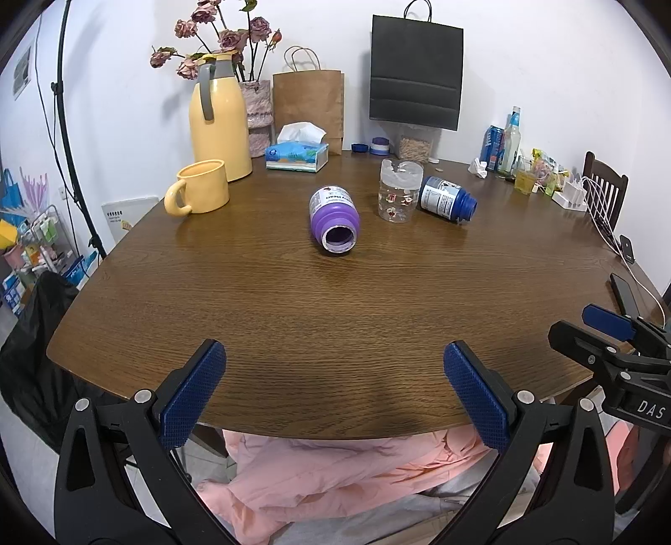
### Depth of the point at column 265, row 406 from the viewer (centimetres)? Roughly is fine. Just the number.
18

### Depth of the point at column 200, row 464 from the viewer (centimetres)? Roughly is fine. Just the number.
64

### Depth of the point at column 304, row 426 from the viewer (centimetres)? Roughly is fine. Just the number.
17

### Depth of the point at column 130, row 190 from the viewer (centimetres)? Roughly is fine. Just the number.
85

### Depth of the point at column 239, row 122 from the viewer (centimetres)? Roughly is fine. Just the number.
48

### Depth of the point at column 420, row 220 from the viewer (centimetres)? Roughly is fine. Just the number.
42

